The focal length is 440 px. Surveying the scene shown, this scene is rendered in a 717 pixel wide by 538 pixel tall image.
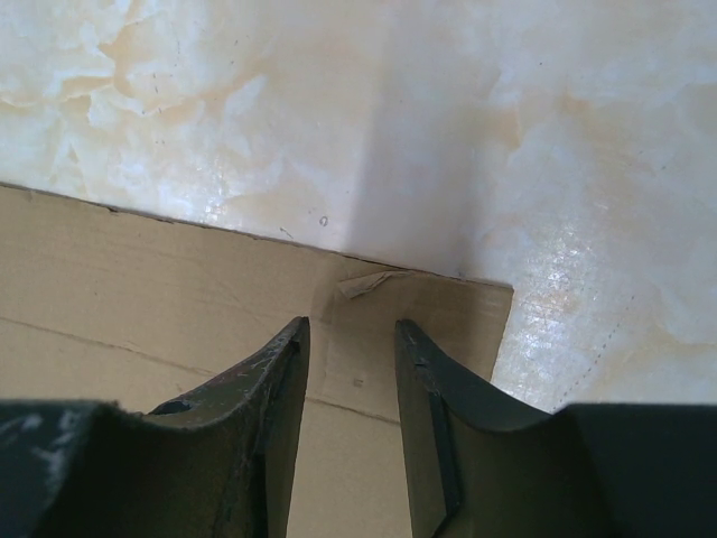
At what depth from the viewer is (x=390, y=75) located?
0.434 ft

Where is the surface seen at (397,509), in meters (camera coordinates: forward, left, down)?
(0.175, -0.016, 0.095)

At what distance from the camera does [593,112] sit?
124 mm

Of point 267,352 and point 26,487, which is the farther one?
point 267,352

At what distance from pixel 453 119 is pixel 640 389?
0.106 metres

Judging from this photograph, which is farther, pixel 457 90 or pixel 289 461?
pixel 457 90

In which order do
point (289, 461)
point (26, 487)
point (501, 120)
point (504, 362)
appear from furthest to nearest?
point (504, 362) > point (501, 120) > point (289, 461) > point (26, 487)

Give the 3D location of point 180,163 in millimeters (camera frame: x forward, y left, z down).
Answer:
(155, 63, -39)

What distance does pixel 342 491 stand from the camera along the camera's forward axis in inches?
7.04

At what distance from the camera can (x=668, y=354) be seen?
13.7 cm

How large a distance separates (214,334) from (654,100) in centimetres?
16.4

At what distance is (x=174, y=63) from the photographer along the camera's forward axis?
14.5 cm

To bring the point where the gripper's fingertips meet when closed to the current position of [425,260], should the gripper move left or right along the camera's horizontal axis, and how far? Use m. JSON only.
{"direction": "right", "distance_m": 0.026}

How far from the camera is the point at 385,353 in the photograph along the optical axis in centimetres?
15.7

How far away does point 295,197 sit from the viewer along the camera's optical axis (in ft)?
0.489

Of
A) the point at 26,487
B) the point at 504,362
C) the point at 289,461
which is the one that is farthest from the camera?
the point at 504,362

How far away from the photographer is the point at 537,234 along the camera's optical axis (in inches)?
5.35

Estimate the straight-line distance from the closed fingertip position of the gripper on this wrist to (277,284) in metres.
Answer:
0.032

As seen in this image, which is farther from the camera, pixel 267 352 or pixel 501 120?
pixel 501 120

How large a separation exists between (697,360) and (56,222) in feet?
0.766

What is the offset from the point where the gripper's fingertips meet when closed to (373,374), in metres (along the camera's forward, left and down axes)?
(0.012, -0.009, 0.017)

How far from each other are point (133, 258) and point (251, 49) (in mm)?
89

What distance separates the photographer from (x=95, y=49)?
15.0cm

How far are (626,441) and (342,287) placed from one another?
125 millimetres

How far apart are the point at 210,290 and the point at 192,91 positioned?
7.1cm

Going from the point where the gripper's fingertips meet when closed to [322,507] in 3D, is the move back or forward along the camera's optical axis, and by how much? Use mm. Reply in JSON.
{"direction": "forward", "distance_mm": 35}

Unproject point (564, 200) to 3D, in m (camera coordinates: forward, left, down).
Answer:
(0.132, -0.062, -0.022)
